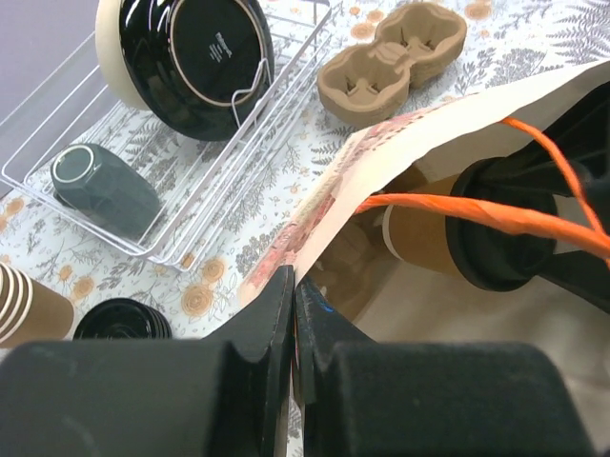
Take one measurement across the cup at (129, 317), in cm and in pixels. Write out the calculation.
True span ≈ 8.4 cm
Opposite edges: (81, 319), (164, 317)
Span in the image = sqrt((164 - 81)^2 + (319 - 317)^2) = 83 px
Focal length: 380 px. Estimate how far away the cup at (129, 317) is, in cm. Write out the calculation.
Distance from the camera = focal length * true span / span in the image = 380 * 8.4 / 83 = 38.5 cm
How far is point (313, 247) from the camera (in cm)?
13.6
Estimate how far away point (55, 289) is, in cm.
48.8
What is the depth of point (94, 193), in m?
0.401
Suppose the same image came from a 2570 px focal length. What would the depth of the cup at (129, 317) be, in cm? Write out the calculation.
Distance from the camera = focal length * true span / span in the image = 2570 * 8.4 / 83 = 260.1 cm
